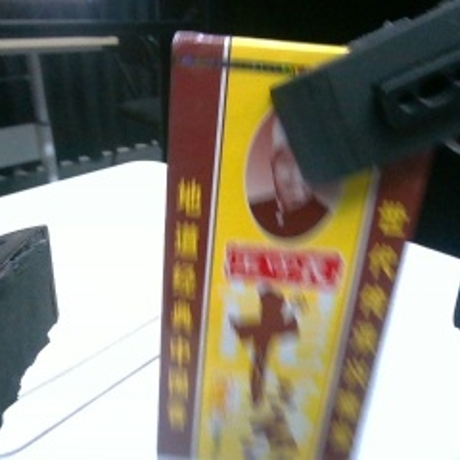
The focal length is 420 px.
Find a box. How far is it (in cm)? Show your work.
Location: (286, 248)
Endpoints: (166, 244), (402, 252)
Apparent size = √((402 - 166)² + (252 - 244)²) = 236 px
Actual size ≈ 4.9 cm
Depth = focal length × actual size / apparent size = 420 × 4.9 / 236 = 8.7 cm
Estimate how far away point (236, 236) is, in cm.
8.8
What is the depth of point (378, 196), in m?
0.08
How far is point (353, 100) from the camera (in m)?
0.07
